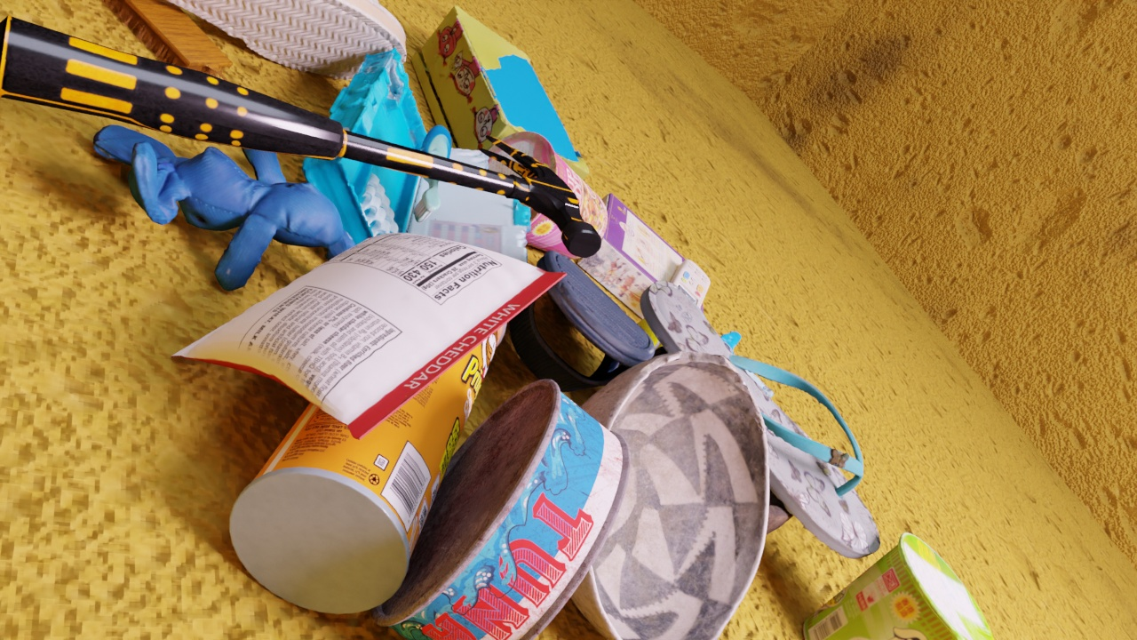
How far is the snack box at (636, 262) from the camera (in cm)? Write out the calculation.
Opposite edges: (606, 206), (707, 291)
Actual size across the view ≈ 14.4 cm
Size in the image = √((707 − 606)² + (291 − 206)²) = 132 px
Focal length ≈ 820 px
Distance from the camera = focal length × actual size / size in the image = 820 × 14.4 / 132 = 89.5 cm
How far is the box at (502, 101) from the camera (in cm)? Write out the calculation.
Opposite edges: (452, 9), (588, 173)
Actual size across the view ≈ 22.0 cm
Size in the image = √((588 − 452)² + (173 − 9)²) = 213 px
Distance from the camera = focal length × actual size / size in the image = 820 × 22.0 / 213 = 84.7 cm
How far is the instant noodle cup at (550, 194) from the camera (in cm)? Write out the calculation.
Opposite edges: (489, 136), (593, 256)
Actual size across the view ≈ 14.6 cm
Size in the image = √((593 − 489)² + (256 − 136)²) = 159 px
Distance from the camera = focal length × actual size / size in the image = 820 × 14.6 / 159 = 75.3 cm
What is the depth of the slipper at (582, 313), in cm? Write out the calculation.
Opposite edges: (544, 253), (651, 357)
Actual size across the view ≈ 11.6 cm
Size in the image = √((651 − 544)² + (357 − 253)²) = 149 px
Distance from the camera = focal length × actual size / size in the image = 820 × 11.6 / 149 = 63.8 cm
